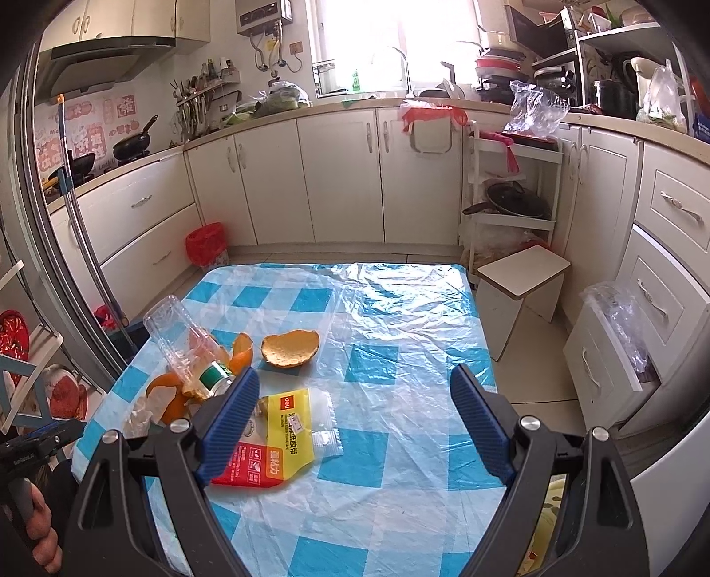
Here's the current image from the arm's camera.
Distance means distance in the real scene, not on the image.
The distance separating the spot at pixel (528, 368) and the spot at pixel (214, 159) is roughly 171.9 cm.
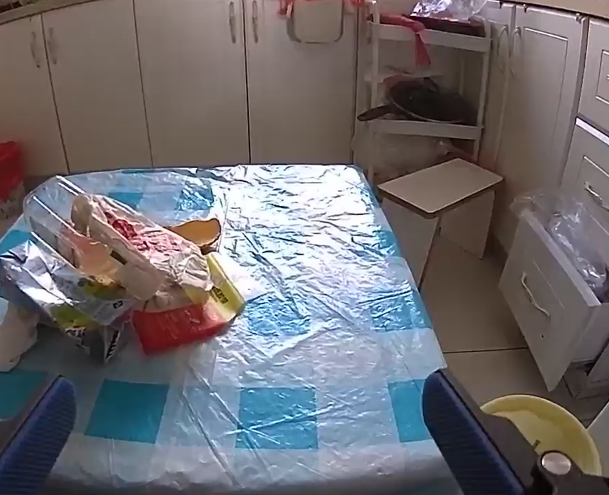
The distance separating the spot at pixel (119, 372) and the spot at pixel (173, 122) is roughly 127.1 cm.
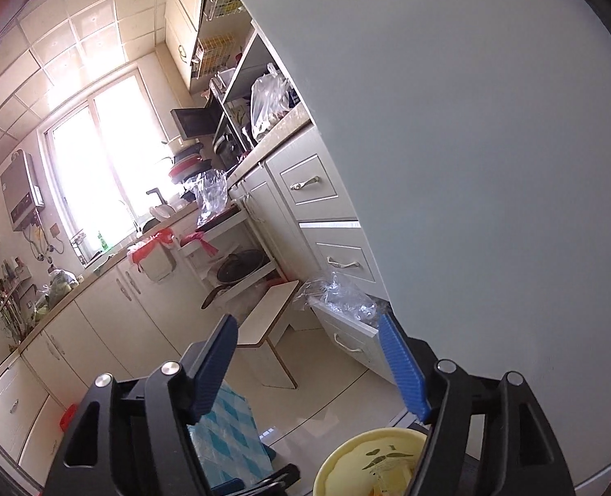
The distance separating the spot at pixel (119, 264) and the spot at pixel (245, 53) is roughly 116.4 cm.
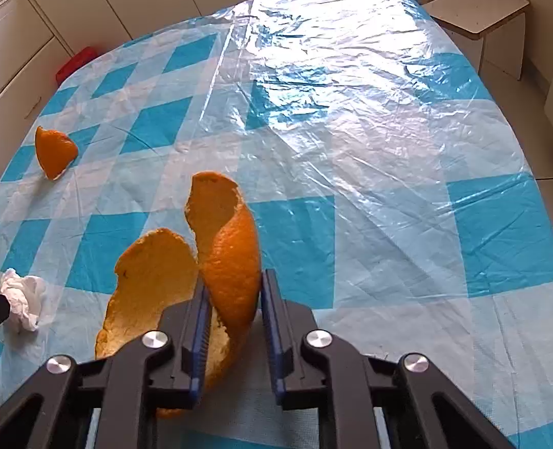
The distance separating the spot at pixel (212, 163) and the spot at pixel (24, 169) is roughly 26.5 cm.
